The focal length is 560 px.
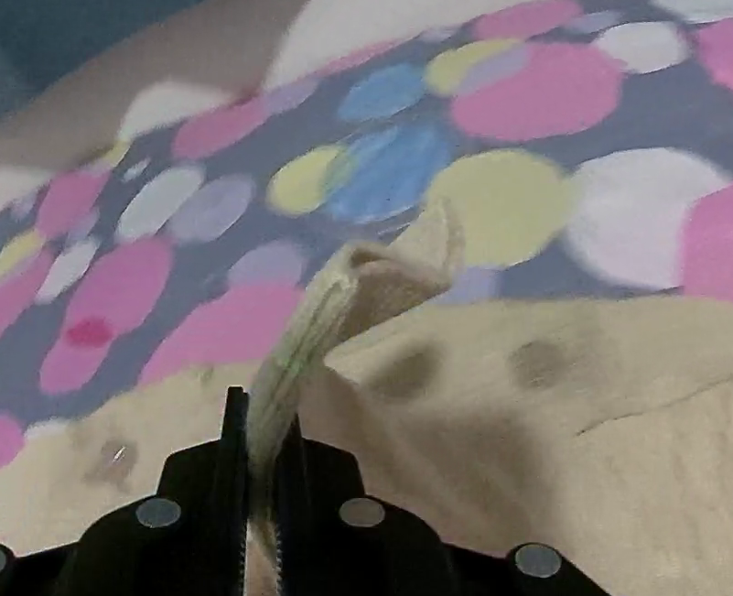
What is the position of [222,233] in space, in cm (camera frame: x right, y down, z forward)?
(-11.9, -5.3, 45.7)

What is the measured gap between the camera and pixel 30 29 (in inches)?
17.81

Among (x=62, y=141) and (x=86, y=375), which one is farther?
(x=62, y=141)

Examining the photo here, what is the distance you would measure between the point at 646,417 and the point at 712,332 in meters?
0.056

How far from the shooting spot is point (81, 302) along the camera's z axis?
1.545 ft

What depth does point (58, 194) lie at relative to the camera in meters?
0.655

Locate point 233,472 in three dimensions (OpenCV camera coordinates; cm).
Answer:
(-2.2, 3.0, 9.1)

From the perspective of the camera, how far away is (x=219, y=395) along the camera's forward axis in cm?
33.1

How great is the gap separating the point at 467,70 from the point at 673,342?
0.351m

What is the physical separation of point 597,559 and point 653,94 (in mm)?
331

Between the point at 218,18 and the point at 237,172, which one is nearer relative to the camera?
the point at 237,172

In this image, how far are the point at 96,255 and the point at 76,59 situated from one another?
213 mm

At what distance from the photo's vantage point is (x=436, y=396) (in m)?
0.277

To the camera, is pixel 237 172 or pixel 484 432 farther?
pixel 237 172

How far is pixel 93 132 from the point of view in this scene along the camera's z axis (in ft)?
2.159

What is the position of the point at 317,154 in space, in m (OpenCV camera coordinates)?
(-0.041, -0.127, 0.486)

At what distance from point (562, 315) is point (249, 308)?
8.28 inches

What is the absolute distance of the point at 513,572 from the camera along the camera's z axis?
7.3cm

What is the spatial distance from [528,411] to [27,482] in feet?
1.072

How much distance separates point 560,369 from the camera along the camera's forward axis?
257 mm

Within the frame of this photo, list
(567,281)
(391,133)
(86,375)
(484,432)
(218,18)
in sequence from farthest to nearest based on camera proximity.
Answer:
(218,18) → (391,133) → (86,375) → (567,281) → (484,432)

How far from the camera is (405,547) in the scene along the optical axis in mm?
77

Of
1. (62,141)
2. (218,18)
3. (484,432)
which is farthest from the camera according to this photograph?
(62,141)
